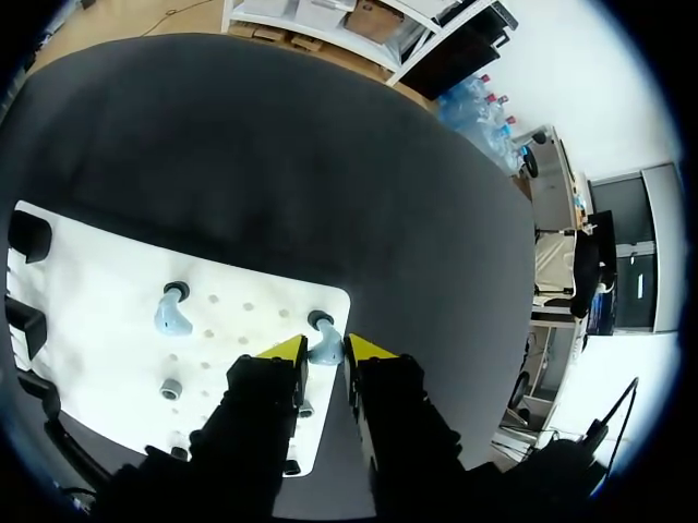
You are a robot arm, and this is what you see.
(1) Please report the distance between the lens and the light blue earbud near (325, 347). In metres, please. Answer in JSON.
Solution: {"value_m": 0.094}
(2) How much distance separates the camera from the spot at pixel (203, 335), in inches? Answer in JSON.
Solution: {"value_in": 4.0}
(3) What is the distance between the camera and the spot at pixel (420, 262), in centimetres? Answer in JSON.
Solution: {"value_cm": 17.1}
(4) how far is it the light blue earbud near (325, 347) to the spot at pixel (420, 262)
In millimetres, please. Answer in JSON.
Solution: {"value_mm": 110}
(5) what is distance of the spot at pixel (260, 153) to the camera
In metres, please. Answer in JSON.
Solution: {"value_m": 0.128}
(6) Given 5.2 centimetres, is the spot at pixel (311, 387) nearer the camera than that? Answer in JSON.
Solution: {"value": false}
